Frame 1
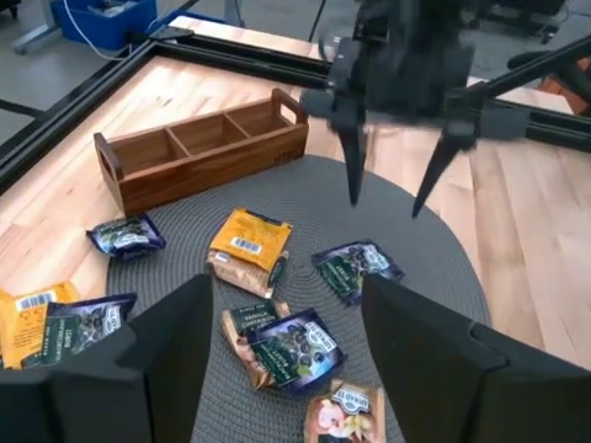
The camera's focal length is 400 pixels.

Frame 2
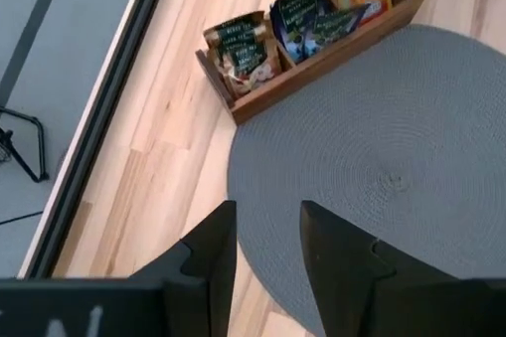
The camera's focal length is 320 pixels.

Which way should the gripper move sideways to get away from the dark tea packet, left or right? Left.
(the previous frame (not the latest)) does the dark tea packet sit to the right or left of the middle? Left.
